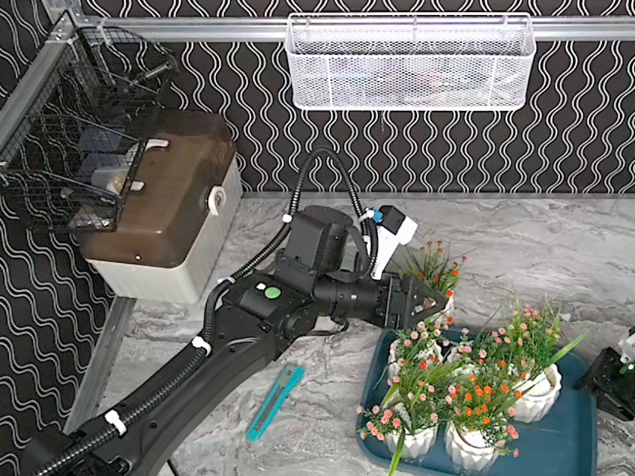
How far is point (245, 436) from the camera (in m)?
0.891
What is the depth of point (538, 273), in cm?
111.0
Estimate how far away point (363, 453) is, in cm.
81.4
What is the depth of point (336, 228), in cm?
60.5
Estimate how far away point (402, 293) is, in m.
0.666
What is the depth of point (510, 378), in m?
0.880
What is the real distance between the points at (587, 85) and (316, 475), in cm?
84.5
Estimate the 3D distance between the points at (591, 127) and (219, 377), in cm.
92.2
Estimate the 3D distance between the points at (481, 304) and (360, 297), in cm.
44.8
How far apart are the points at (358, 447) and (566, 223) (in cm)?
65.4
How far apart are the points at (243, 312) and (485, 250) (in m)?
0.691
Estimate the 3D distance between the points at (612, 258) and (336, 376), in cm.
59.6
